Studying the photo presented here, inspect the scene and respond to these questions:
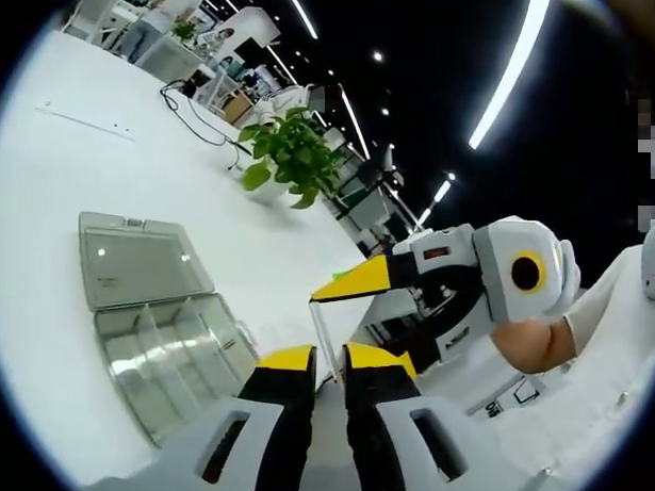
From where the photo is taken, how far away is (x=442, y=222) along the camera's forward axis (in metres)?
5.07

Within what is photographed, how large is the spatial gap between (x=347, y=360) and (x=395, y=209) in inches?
225.30

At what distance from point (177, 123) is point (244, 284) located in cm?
56.8

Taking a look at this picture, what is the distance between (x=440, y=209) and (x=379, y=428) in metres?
5.64

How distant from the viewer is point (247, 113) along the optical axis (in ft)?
12.57

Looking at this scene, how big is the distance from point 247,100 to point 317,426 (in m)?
5.01

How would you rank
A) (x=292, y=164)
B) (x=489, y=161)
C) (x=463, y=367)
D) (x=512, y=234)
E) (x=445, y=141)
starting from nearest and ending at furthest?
1. (x=512, y=234)
2. (x=292, y=164)
3. (x=463, y=367)
4. (x=489, y=161)
5. (x=445, y=141)

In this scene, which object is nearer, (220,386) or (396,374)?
(396,374)

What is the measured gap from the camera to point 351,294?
0.419 feet

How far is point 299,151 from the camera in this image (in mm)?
595

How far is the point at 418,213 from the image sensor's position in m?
5.56

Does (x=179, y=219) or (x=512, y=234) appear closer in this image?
(x=512, y=234)

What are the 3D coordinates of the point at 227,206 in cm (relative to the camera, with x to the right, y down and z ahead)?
(-24.0, -9.5, 49.6)

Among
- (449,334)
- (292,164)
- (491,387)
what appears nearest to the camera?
(449,334)

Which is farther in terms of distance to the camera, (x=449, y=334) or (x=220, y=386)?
(x=220, y=386)

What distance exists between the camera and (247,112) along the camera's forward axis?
12.549 feet

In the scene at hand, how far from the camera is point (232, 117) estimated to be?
12.354 feet

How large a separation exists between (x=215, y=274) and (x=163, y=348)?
0.17 meters

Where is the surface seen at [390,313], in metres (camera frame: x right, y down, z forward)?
(0.330, 0.357, 1.110)

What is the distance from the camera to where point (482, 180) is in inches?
118.96

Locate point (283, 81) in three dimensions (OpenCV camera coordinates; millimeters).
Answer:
(-1083, -4074, 4422)

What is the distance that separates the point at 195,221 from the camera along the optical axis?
1.177 feet

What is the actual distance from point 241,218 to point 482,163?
3701mm
